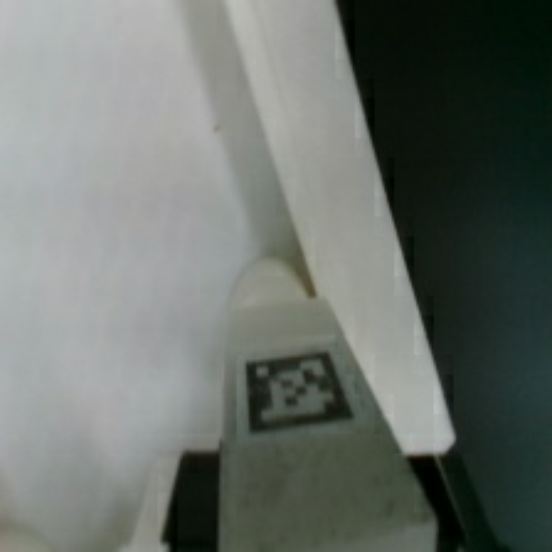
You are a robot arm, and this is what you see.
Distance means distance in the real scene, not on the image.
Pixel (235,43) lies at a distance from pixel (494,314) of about 11.7 centimetres.
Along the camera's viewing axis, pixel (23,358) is 14.0 centimetres out.
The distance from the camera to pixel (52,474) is 14.6 centimetres.
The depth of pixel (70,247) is 13.7 centimetres.
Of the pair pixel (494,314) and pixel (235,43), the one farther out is pixel (494,314).
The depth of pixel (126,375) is 14.4 centimetres.
